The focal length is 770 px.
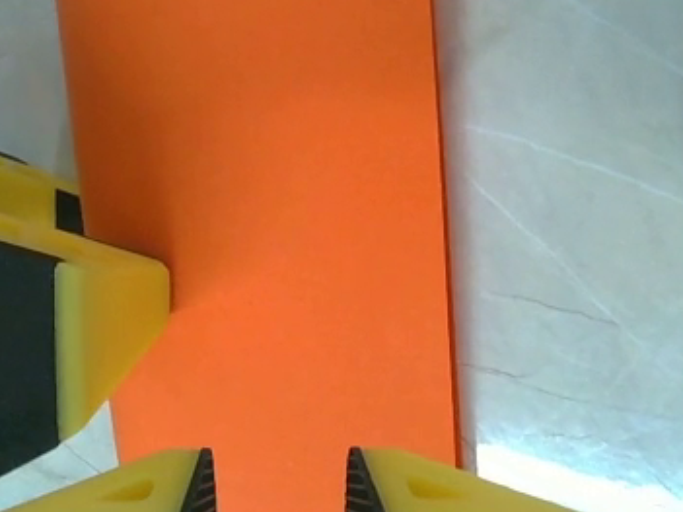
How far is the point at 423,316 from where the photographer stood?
16.4 centimetres

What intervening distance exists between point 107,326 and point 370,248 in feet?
0.18

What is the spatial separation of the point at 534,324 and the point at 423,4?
0.218 feet

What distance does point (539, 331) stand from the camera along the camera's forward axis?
0.16m

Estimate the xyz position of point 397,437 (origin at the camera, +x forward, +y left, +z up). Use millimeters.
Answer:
(172, -12, -39)

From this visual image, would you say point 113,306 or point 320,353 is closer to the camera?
point 113,306

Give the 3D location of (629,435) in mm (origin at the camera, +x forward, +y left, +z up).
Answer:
(154, -54, -34)

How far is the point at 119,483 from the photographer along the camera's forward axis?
3.15 inches

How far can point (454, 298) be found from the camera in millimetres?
164

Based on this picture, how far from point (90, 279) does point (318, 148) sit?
0.05 metres

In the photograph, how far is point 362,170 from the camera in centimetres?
15.9

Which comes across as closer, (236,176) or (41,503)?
(41,503)

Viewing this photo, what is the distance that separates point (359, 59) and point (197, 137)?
0.04 metres

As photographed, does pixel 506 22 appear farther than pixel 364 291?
No

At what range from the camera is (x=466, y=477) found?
83mm

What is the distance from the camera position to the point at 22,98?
0.693ft

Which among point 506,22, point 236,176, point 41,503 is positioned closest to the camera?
point 41,503

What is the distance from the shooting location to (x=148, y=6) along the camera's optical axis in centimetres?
16.0

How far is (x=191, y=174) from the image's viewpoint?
0.17m

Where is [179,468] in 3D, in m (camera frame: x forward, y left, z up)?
(0.083, 0.018, -0.023)

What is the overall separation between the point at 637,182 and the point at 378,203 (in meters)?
0.05

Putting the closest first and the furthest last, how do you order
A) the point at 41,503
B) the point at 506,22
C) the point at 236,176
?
the point at 41,503, the point at 506,22, the point at 236,176

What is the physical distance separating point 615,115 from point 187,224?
0.09 m
